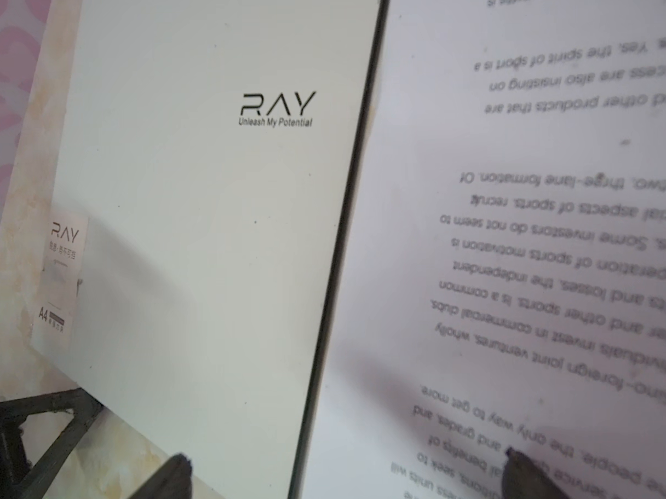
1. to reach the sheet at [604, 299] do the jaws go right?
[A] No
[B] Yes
[B]
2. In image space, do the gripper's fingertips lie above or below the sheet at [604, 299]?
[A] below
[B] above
[A]
